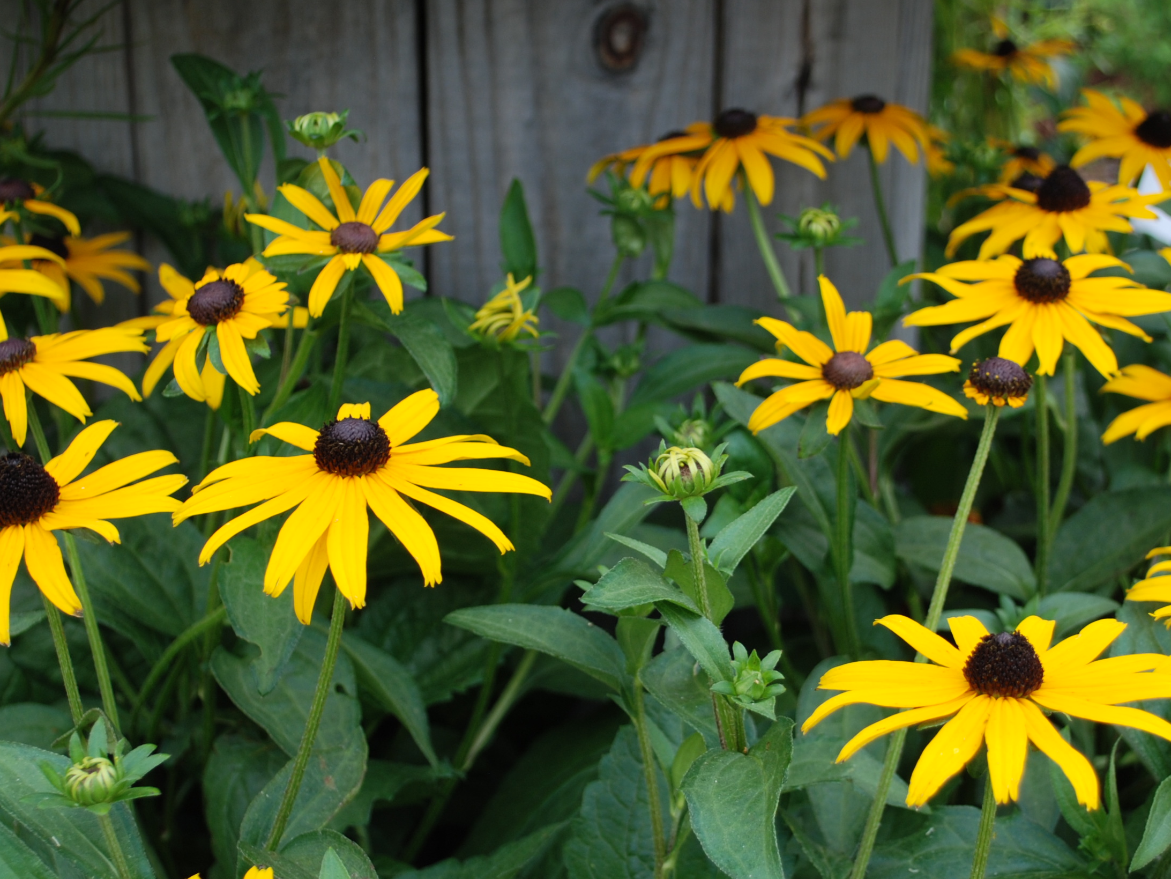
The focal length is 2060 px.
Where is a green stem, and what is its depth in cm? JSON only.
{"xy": [311, 722], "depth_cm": 47.6}
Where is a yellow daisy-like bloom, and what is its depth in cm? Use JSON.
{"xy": [1000, 699], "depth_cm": 43.0}
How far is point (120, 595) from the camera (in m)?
0.595
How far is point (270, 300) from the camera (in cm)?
54.5
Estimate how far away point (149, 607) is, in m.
0.595
